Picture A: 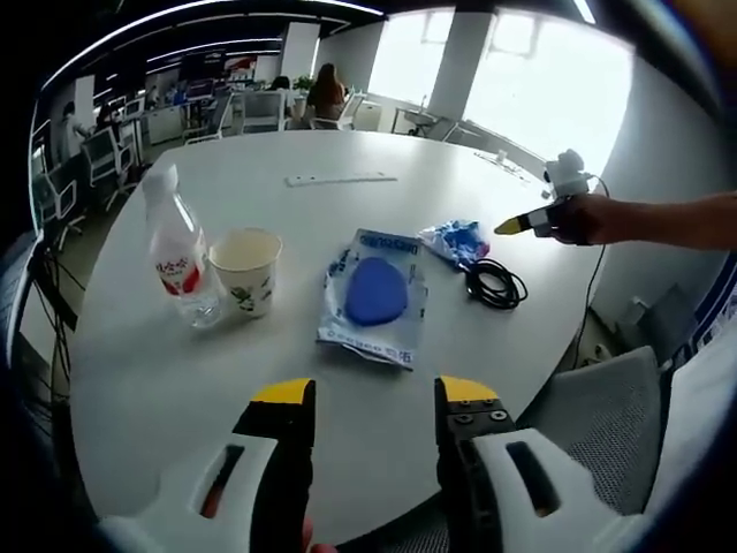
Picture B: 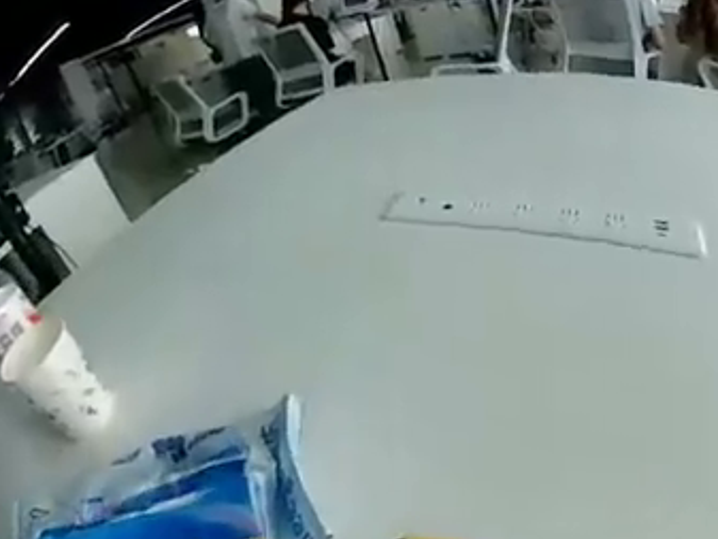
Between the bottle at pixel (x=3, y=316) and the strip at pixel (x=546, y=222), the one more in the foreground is the bottle.
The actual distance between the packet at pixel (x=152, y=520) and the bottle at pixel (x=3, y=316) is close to 8.6 inches.
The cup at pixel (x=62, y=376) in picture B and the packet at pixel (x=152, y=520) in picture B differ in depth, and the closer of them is the packet.
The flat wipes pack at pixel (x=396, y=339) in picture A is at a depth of 10.1 inches.
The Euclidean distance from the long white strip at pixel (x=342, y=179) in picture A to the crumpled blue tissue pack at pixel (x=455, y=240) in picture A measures 12.2 inches.
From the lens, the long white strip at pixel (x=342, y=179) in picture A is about 21.5 inches away.
